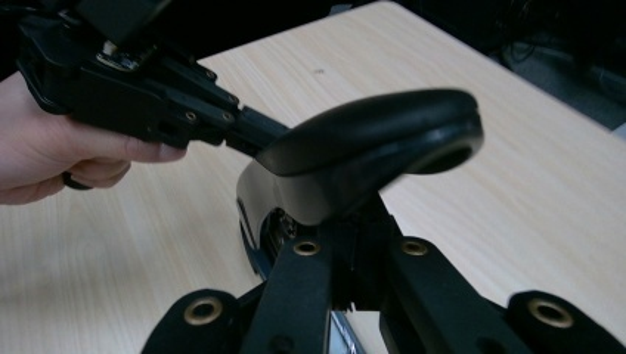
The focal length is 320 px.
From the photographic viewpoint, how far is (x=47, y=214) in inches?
11.50

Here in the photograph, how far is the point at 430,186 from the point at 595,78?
1683mm

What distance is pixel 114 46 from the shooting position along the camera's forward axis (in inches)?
5.92

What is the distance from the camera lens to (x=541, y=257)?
0.907ft

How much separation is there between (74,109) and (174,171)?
18.3 centimetres

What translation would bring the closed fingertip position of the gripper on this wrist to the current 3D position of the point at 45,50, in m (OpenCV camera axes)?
(-0.119, -0.059, 0.019)

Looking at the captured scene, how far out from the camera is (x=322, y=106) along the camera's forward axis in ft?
1.270

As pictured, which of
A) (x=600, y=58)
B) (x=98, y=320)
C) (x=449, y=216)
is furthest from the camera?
(x=600, y=58)

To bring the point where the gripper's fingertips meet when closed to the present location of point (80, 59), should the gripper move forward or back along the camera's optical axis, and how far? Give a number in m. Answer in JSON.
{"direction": "forward", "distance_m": 0.027}

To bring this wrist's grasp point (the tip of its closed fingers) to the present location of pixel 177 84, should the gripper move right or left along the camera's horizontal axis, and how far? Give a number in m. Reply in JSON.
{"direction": "left", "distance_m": 0.085}

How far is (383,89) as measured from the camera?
406mm

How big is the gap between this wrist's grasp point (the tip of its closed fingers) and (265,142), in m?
0.091

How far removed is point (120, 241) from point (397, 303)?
0.279 metres

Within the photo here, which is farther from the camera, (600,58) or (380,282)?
(600,58)

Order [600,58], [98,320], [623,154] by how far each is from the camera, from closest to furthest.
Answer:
1. [98,320]
2. [623,154]
3. [600,58]

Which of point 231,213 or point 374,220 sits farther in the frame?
point 231,213

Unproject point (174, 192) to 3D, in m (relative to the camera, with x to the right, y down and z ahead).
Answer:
(-0.133, 0.015, 0.309)

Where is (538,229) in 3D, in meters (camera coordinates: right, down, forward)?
(0.207, 0.048, 0.292)

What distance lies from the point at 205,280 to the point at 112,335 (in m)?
0.073

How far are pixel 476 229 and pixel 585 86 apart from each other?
162.6cm

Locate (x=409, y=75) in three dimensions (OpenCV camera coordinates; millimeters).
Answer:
(128, -133, 423)

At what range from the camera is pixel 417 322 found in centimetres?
6.0

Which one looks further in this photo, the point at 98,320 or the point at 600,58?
the point at 600,58

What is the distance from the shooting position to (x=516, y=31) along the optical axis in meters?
1.452

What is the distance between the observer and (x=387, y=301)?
0.258 feet

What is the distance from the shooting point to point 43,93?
0.140 m

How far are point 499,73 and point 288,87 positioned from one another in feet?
0.938
